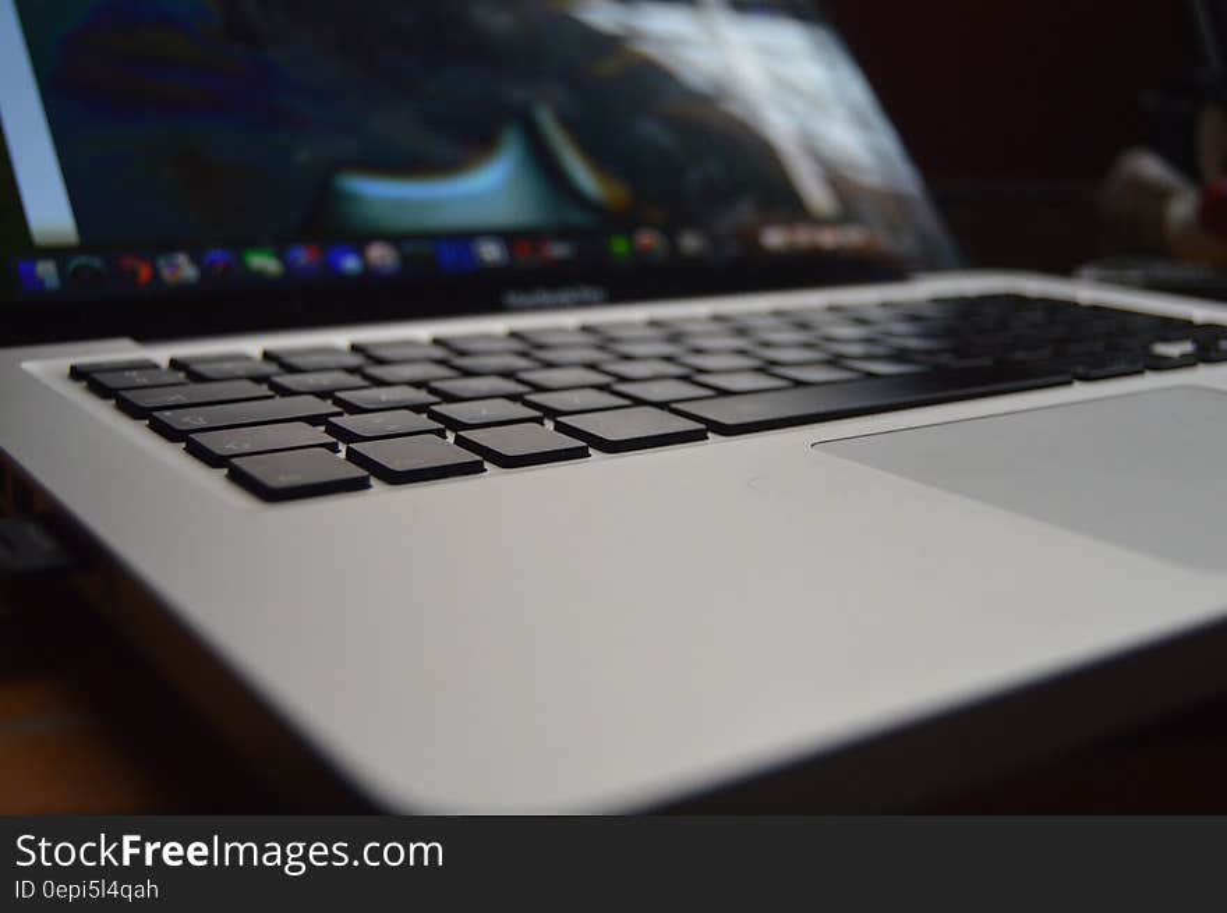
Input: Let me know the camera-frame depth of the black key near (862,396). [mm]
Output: 334 mm
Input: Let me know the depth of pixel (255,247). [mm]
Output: 403 mm
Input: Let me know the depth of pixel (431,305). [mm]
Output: 418 mm
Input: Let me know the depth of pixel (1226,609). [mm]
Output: 241 mm
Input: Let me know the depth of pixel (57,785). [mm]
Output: 250 mm
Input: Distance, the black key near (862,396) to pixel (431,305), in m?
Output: 0.126 m
